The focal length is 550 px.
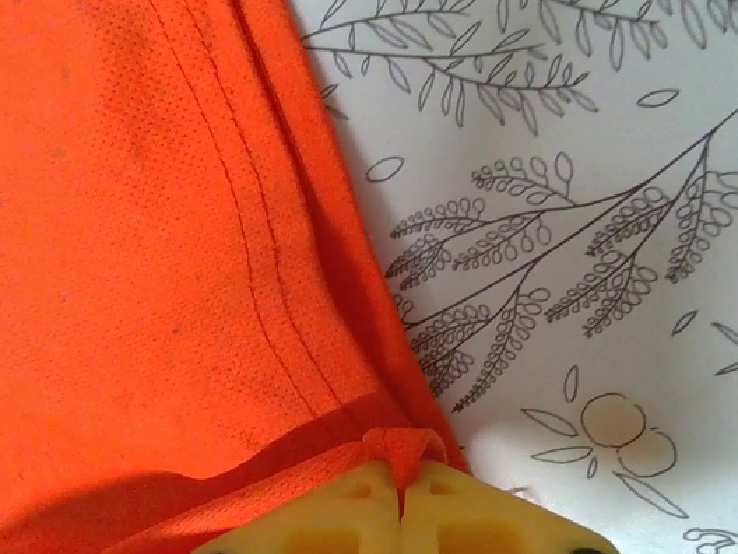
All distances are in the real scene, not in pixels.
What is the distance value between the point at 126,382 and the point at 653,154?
4.64 inches

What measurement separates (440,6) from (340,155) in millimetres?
32

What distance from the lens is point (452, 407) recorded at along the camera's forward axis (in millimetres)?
105

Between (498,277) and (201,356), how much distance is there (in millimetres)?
65

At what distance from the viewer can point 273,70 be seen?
106 mm

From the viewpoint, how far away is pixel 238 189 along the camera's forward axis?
110 mm

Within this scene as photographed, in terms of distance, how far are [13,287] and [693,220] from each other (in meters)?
0.15

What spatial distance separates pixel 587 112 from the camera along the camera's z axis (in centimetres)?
8.8

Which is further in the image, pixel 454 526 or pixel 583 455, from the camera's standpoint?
pixel 583 455

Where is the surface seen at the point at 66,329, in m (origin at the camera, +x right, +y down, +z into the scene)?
(-0.071, 0.012, 0.131)

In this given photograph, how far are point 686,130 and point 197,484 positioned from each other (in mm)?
123

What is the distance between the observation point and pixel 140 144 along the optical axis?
115mm

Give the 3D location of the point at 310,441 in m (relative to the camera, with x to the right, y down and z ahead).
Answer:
(-0.012, 0.034, 0.114)

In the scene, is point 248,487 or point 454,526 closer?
point 454,526

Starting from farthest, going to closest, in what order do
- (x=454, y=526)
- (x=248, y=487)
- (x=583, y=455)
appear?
(x=248, y=487) → (x=583, y=455) → (x=454, y=526)

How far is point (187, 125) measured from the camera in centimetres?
11.2

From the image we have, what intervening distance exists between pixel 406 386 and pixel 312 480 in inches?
1.05

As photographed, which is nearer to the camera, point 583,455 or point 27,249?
point 583,455

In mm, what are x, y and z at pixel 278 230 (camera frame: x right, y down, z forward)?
(-18, -9, 109)

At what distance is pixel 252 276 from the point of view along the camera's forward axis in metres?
0.11

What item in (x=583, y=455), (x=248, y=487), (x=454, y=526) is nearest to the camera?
(x=454, y=526)

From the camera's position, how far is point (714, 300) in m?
0.09

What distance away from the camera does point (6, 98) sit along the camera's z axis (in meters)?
0.13
